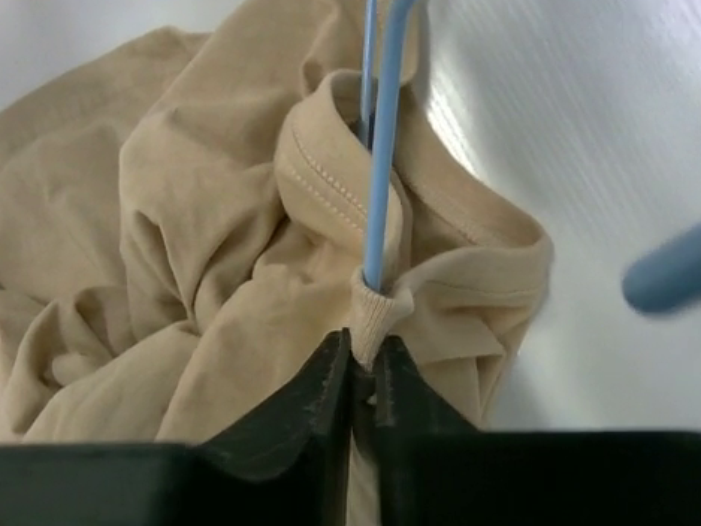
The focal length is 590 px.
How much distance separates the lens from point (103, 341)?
0.828 feet

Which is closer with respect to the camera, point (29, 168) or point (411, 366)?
point (411, 366)

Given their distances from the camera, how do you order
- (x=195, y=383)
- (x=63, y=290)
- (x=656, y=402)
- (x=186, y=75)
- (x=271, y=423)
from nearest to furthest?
(x=271, y=423), (x=195, y=383), (x=656, y=402), (x=186, y=75), (x=63, y=290)

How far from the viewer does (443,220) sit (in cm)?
23.9

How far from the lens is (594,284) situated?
22.1 centimetres

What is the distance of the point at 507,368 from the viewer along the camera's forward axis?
0.743ft

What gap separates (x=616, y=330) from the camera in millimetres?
217

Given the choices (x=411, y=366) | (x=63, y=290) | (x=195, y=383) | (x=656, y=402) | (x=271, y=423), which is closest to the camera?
(x=271, y=423)

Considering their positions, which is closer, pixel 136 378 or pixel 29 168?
pixel 136 378

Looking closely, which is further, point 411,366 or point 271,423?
point 411,366

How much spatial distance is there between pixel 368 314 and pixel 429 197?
0.407 ft

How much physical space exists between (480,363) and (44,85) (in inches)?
10.26

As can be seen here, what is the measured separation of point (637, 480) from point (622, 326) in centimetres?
20.5

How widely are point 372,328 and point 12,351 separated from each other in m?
0.196

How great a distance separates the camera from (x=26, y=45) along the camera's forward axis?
1.048ft

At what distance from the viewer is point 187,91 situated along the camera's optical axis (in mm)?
245

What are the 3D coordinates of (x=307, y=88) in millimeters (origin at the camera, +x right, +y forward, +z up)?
(-17, 242, 71)

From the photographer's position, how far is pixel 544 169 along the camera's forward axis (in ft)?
0.753

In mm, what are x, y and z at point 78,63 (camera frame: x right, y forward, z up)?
(-137, 308, 101)

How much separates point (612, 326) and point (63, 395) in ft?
0.654

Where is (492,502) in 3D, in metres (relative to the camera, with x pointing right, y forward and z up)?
(0.010, 0.040, -0.017)

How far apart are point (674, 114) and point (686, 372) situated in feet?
0.322

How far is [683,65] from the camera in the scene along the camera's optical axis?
21.5cm
